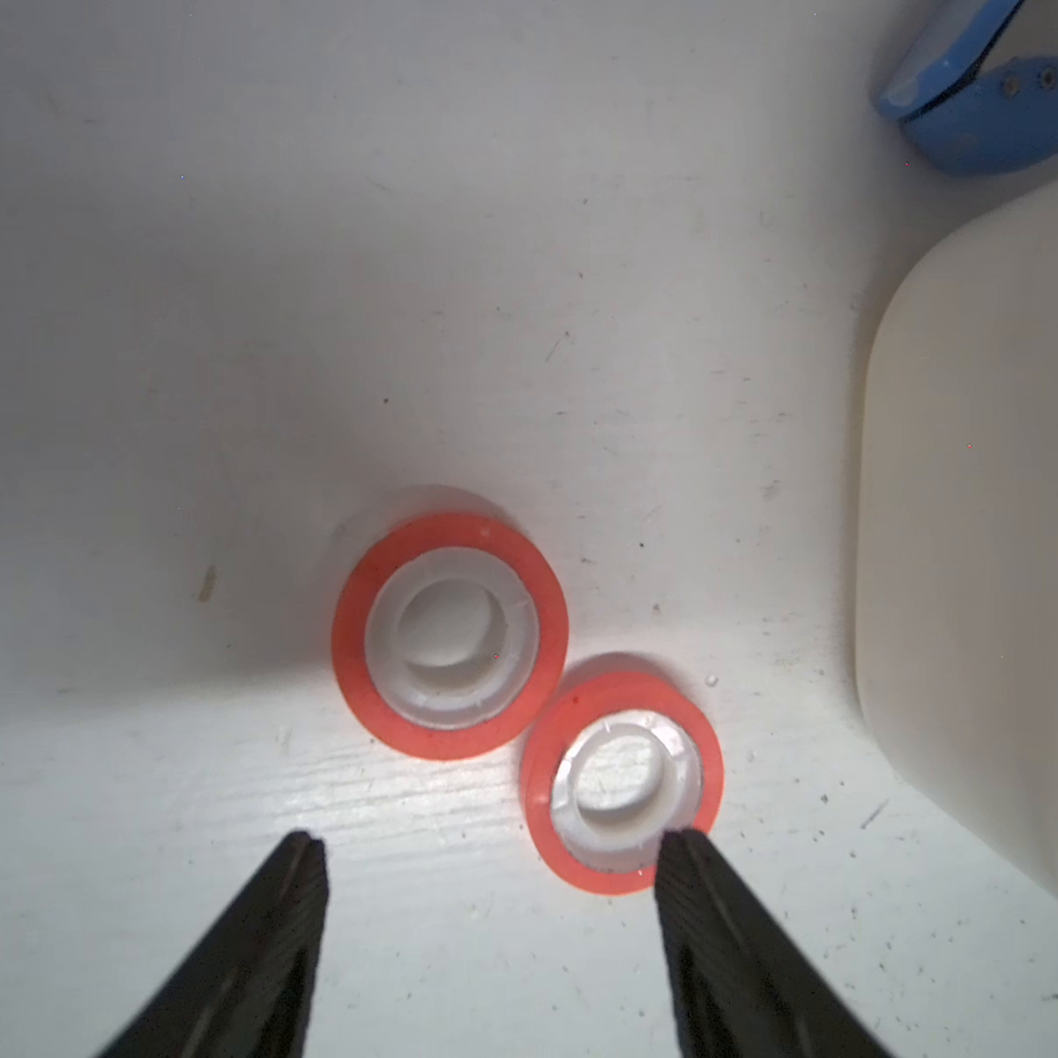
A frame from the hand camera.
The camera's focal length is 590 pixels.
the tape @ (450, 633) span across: 5 cm
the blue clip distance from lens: 13 cm
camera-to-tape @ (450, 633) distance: 14 cm
